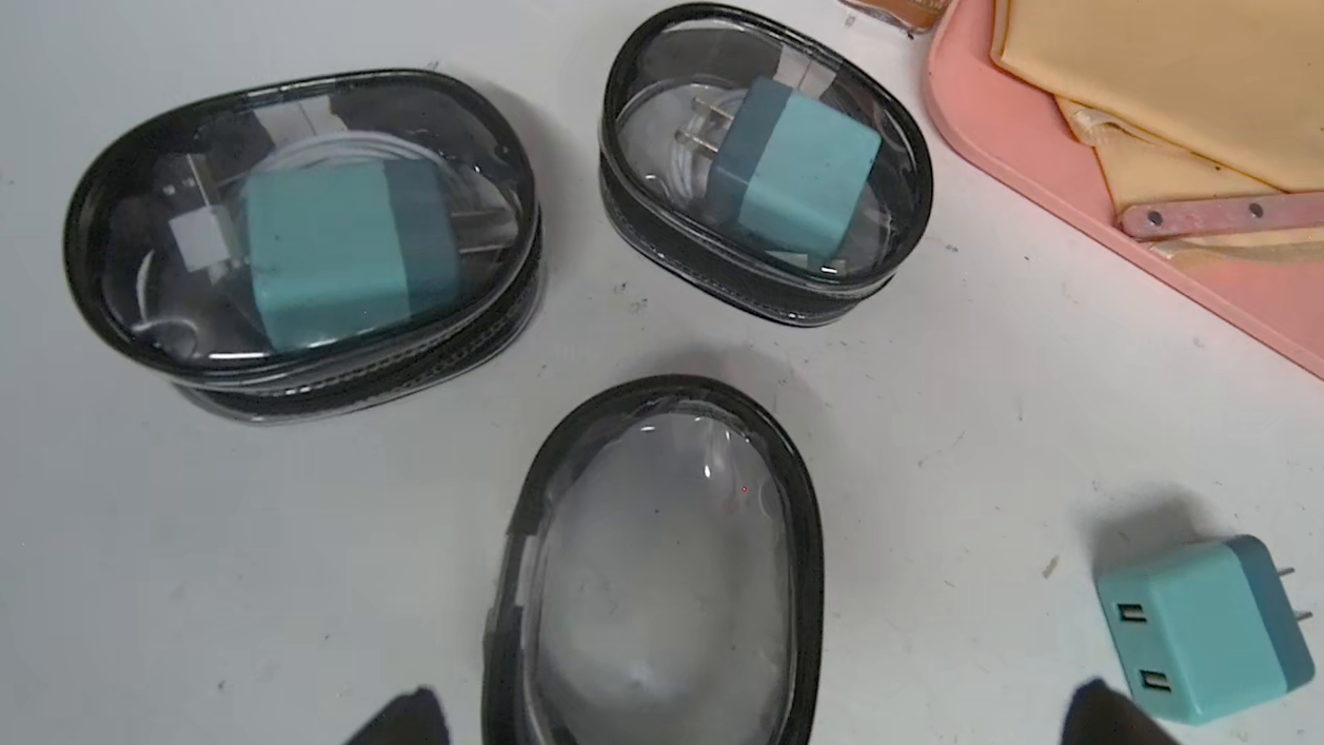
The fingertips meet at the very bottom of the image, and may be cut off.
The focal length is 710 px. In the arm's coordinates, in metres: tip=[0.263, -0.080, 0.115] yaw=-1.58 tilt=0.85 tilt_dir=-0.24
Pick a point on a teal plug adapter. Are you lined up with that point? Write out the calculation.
Teal plug adapter: pixel (1202, 620)
Going straight down, the gripper lands at: (651, 664)
Error right in the picture ≈ 0.153 m
Error up in the picture ≈ 0.010 m
Picture right, in the arm's axes = (cos(yaw), sin(yaw)) = (cos(-1.58), sin(-1.58)) = (-0.009, -1.000)
Picture up, in the arm's axes = (-sin(yaw), cos(yaw)) = (1.000, -0.009)
Move = error right × picture right + error up × picture up = 0.153 × (-0.009, -1.000) + 0.010 × (1.000, -0.009) = (0.009, -0.153) m
New position = tip + move = (0.263, -0.080) + (0.009, -0.153) = (0.272, -0.233) m
Distance to move = √(0.009² + (-0.153)²) = 0.153 m
Lined up (within 0.02 m)? 0.153 ≥ 0.02, so no
